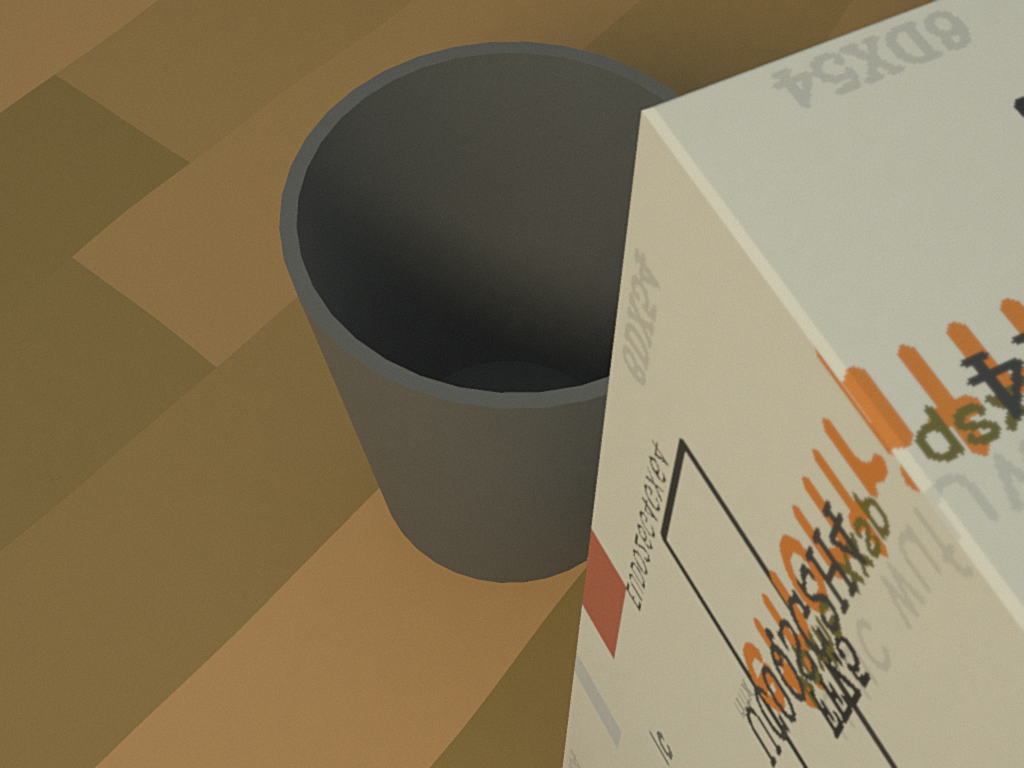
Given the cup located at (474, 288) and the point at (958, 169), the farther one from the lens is the cup located at (474, 288).
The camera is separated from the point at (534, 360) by 357 mm.
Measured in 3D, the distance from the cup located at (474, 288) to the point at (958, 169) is 203 mm.
